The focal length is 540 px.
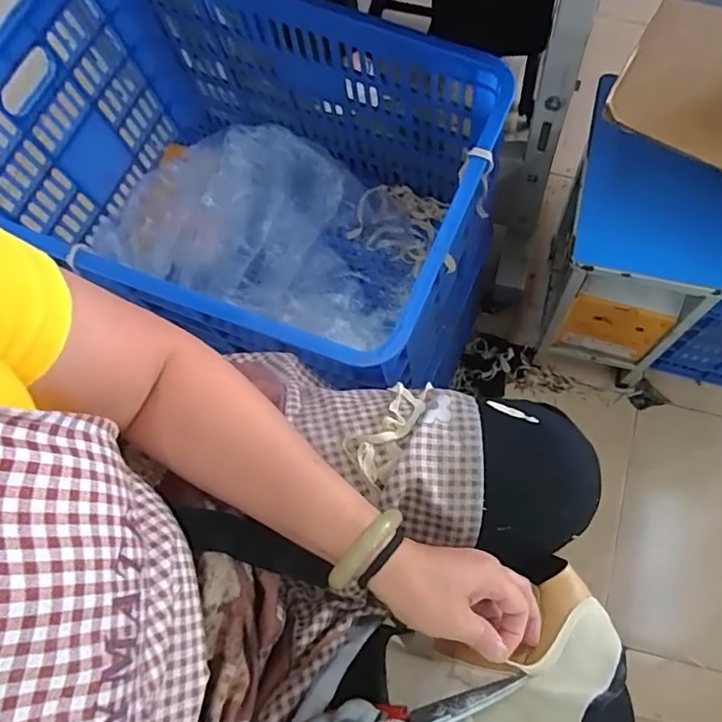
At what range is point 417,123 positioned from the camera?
0.81 metres

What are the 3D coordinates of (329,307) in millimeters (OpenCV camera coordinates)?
(-35, -77, 878)

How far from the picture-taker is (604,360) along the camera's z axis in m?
0.98

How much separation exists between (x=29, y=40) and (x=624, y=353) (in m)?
0.96

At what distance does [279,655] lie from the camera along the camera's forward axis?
404mm

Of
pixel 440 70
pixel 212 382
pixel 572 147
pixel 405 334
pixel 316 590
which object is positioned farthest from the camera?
pixel 572 147

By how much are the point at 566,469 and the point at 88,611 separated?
328 mm

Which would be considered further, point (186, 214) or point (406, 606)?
point (186, 214)

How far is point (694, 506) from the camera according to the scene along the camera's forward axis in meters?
0.98

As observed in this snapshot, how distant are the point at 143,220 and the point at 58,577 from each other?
0.68 meters

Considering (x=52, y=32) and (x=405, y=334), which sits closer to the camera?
(x=405, y=334)

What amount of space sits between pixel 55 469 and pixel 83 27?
32.31 inches

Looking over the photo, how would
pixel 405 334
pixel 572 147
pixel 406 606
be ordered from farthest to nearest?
pixel 572 147, pixel 405 334, pixel 406 606

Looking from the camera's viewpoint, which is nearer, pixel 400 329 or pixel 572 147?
pixel 400 329

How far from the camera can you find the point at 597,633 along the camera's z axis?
0.37m

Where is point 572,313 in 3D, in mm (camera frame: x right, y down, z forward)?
(369, -78, 888)

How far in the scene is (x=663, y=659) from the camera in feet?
2.85

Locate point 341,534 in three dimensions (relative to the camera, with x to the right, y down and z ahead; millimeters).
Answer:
(-8, 116, 356)

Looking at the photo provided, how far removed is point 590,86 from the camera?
103.6 cm

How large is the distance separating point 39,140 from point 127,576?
0.76 metres

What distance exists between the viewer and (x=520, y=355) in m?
1.08

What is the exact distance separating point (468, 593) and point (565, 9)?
0.68 meters

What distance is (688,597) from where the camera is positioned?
91.8 centimetres
